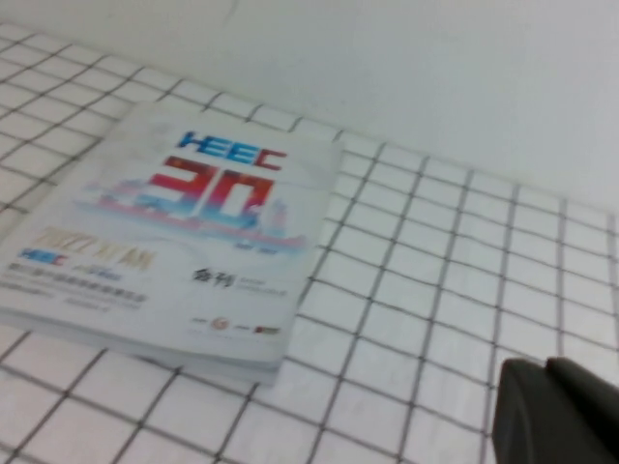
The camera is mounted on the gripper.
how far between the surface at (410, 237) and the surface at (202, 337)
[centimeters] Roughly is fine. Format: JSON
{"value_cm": 22}
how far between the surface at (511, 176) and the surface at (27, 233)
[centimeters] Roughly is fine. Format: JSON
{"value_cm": 46}
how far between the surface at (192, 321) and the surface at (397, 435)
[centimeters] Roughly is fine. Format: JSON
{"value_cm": 15}
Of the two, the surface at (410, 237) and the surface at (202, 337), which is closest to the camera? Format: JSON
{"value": "surface at (202, 337)"}
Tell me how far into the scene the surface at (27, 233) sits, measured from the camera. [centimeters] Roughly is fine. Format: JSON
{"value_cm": 42}
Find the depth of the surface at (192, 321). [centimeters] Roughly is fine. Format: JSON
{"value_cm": 39}
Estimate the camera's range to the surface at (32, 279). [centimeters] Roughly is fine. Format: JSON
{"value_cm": 39}
